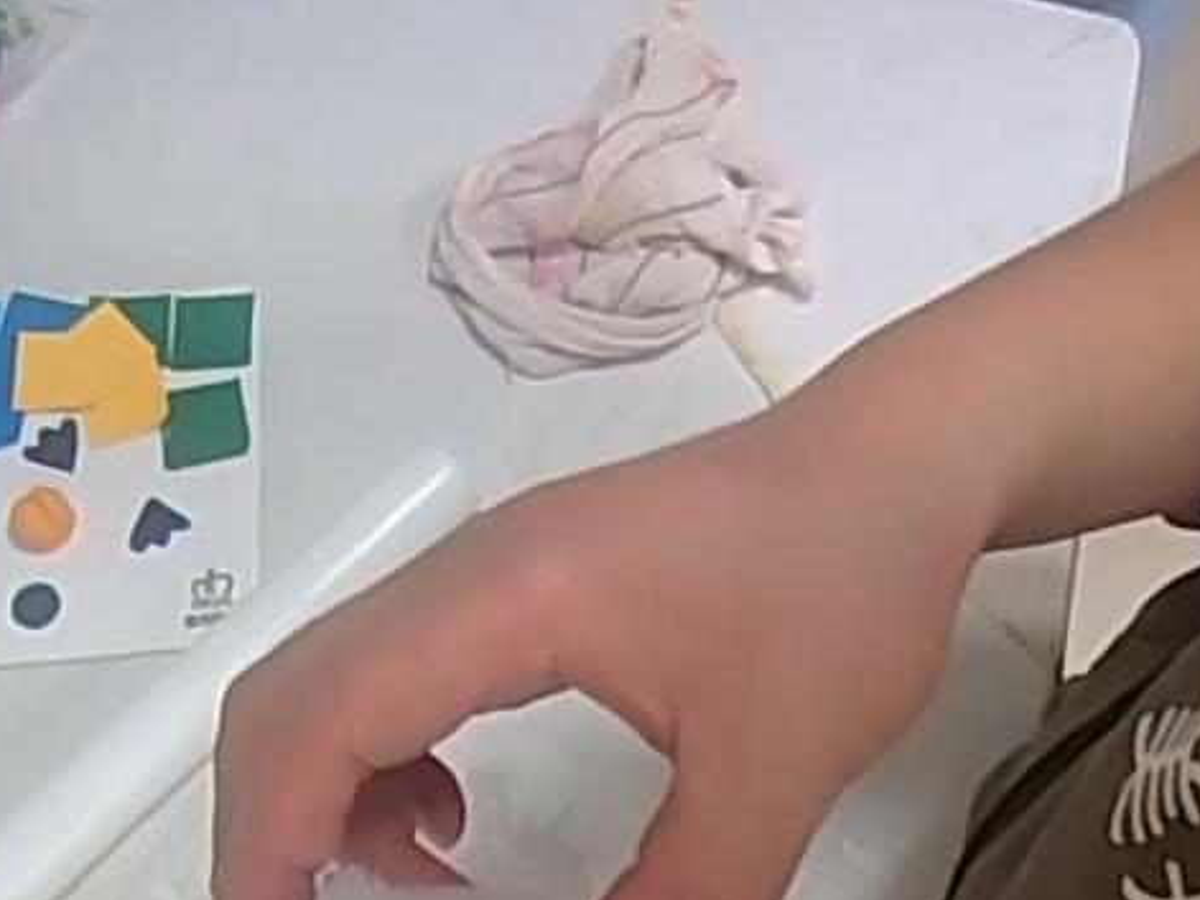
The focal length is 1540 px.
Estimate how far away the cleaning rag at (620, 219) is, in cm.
70.9
